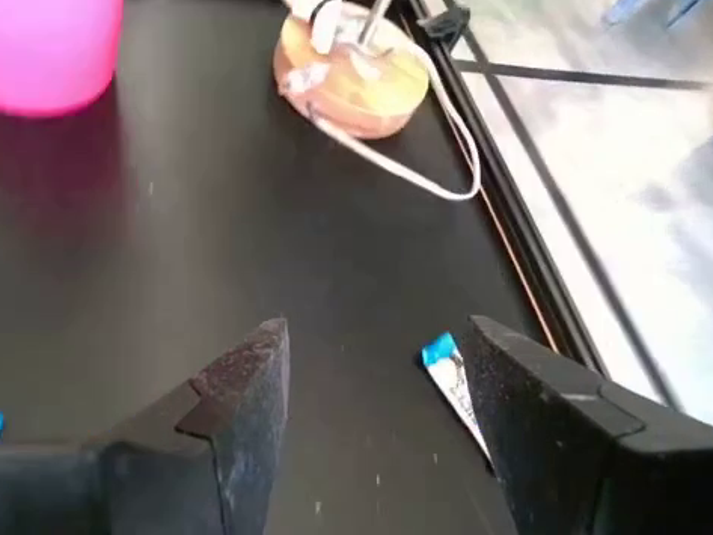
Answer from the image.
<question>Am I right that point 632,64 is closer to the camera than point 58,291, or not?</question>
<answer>No.</answer>
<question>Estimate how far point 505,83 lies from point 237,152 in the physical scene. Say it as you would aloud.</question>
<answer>One hundred ninety-nine centimetres.</answer>
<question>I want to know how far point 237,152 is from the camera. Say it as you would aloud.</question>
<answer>Thirty-seven centimetres.</answer>
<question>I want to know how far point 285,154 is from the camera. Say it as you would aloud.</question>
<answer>Thirty-nine centimetres.</answer>
